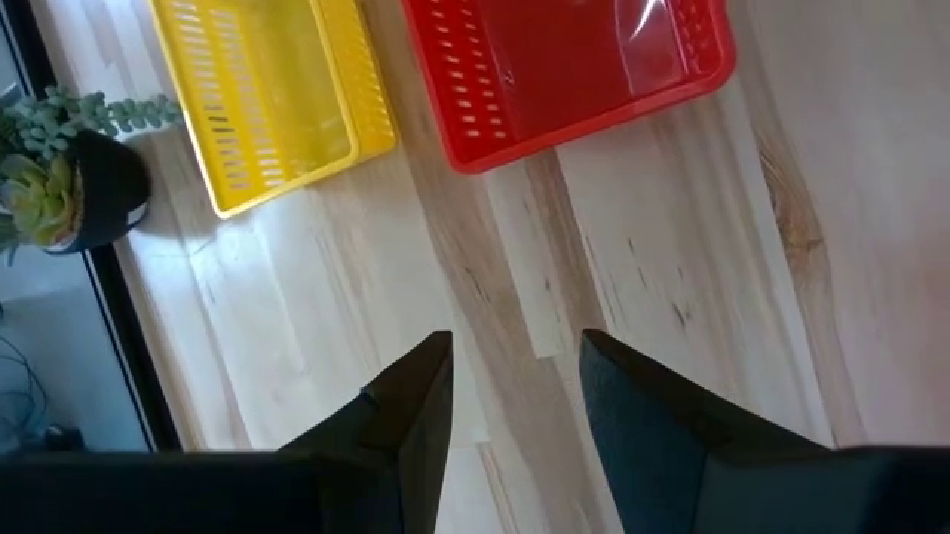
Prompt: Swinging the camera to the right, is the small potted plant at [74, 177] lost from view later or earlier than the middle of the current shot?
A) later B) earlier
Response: B

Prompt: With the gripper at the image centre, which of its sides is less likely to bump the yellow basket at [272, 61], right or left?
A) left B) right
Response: B

